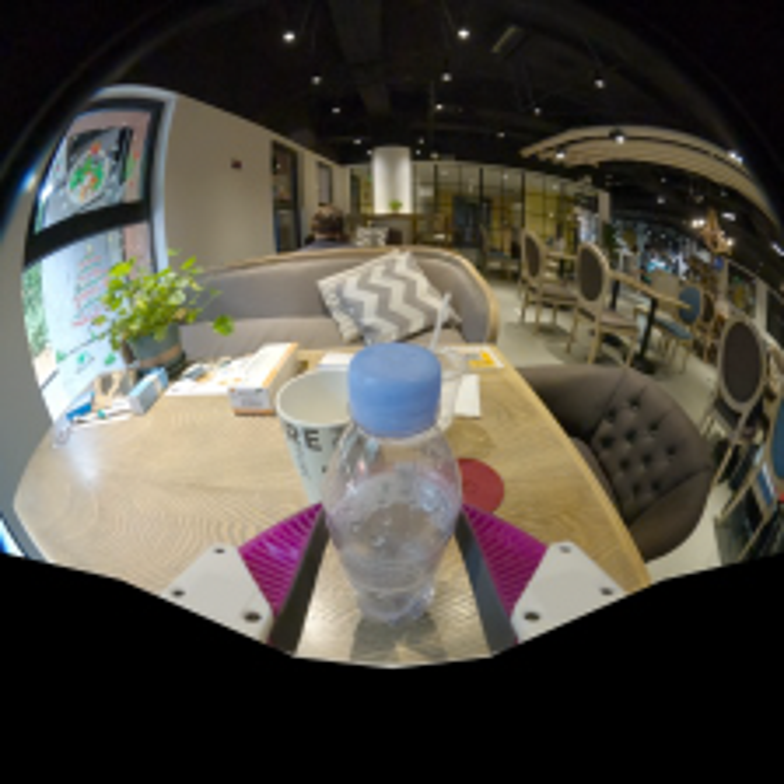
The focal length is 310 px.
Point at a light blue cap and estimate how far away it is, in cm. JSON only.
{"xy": [393, 386], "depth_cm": 8.8}
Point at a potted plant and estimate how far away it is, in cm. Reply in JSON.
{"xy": [145, 316], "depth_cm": 45.1}
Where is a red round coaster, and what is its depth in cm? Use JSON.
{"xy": [484, 488], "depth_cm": 32.4}
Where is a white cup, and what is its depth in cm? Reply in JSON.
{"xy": [323, 393], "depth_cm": 28.8}
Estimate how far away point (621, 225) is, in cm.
432.7
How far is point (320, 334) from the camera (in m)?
1.291
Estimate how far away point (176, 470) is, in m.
0.329
